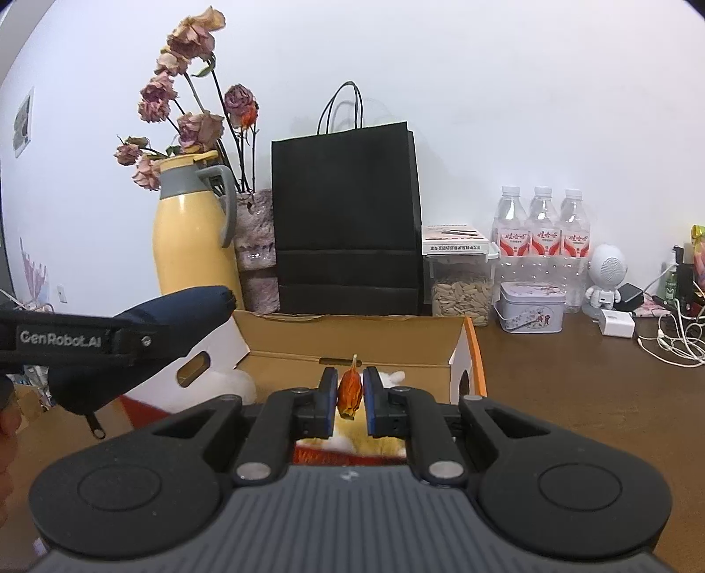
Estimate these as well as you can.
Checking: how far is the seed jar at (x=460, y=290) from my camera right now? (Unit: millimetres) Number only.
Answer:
498
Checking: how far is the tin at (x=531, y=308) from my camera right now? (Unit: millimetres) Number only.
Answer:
456
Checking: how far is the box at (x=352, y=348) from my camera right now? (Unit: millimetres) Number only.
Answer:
429
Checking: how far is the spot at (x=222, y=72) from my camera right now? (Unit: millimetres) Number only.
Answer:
603
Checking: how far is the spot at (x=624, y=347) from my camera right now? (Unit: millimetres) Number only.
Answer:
371
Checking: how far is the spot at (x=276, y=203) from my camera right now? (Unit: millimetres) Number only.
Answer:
563
